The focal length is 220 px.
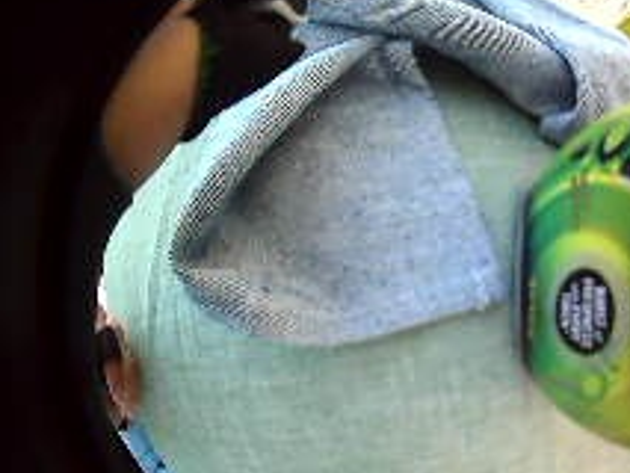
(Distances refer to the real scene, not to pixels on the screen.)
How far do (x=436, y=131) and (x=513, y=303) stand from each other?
100mm

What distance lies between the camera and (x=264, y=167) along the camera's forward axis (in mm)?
127

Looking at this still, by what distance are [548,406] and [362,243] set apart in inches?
4.92

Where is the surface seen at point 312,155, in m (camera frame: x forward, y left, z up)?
(0.124, 0.004, 0.043)

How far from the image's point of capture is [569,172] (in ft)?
0.135

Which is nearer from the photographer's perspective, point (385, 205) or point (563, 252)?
point (563, 252)

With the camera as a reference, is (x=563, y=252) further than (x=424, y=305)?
No

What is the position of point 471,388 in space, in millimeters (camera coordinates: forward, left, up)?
(66, -62, -68)

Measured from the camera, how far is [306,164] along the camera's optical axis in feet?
0.403

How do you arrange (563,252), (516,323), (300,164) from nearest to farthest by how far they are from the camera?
(563,252) → (516,323) → (300,164)

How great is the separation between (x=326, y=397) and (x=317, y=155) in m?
0.122

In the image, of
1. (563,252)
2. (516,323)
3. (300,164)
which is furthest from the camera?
(300,164)

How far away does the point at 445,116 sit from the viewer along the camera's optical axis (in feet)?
0.363

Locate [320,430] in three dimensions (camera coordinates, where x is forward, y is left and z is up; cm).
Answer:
(9.0, 0.8, -9.3)

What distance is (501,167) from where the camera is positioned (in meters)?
0.089

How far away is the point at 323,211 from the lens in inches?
4.41

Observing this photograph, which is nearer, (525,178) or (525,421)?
(525,421)

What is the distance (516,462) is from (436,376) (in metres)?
0.072

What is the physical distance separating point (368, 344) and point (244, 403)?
0.278 feet

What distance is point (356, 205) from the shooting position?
0.354 feet

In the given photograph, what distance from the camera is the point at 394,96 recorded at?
12.1cm

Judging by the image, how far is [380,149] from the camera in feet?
0.372

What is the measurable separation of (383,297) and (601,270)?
8.2 centimetres
